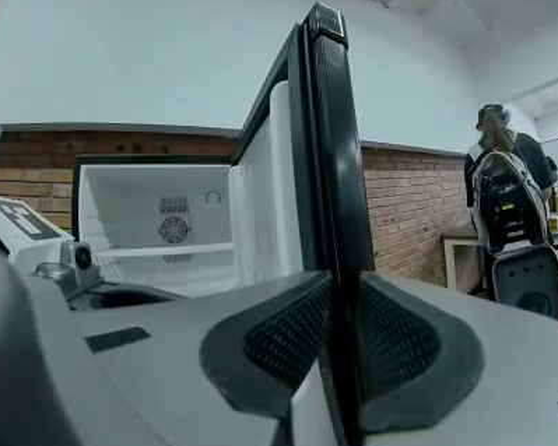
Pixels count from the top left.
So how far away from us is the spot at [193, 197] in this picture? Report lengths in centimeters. The distance from the camera to the spot at [193, 197] is 68.7 cm.
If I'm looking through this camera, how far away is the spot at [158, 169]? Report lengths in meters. The spot at [158, 169] is at a depth of 0.474 m.
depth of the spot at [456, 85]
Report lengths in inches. From where the picture was taken, the spot at [456, 85] is about 50.2 in away.
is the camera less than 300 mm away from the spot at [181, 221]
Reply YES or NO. NO
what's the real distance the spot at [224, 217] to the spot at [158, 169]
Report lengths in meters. From the spot at [224, 217] to the spot at [158, 169] it is 0.273 m.
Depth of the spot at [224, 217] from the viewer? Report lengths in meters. The distance between the lens and the spot at [224, 217] is 0.708 m.
